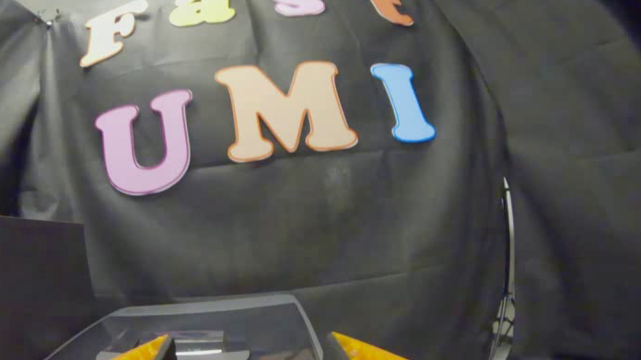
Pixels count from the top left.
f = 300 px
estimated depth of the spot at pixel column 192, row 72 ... 75.8 cm
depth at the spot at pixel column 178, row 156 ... 70.2 cm
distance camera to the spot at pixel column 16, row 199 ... 57.5 cm
